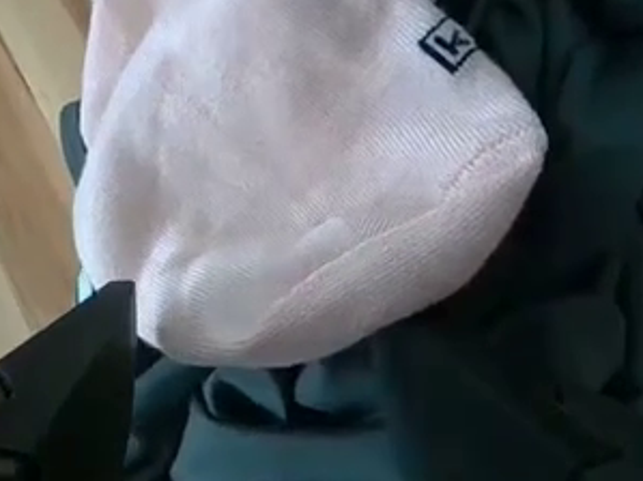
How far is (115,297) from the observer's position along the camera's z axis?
9.6 cm

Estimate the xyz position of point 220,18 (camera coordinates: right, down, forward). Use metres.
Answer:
(-0.017, -0.037, 0.114)

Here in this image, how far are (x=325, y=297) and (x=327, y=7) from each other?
0.04 metres

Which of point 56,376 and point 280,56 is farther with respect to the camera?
point 280,56

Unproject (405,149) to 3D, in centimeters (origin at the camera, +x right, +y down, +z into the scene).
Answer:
(1.2, -1.3, 10.5)

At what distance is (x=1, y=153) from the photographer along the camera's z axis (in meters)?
0.24

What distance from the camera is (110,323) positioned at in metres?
0.09

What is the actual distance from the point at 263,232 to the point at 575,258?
4.8 centimetres

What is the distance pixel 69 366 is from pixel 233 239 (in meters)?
0.04

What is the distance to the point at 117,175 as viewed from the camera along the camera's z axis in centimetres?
12.1

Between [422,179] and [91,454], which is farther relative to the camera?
[422,179]

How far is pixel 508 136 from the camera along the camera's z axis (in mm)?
100

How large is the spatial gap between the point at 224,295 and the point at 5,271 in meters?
0.16

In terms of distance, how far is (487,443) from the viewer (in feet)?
0.25

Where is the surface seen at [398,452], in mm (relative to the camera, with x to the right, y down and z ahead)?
(10, 28, 99)

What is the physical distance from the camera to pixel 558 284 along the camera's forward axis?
11.6 cm

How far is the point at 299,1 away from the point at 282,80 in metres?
0.01

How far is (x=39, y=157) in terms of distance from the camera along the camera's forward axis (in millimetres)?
233

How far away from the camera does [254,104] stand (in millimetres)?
112

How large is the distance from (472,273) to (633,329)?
3.6 centimetres

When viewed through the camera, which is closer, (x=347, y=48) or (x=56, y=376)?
(x=56, y=376)
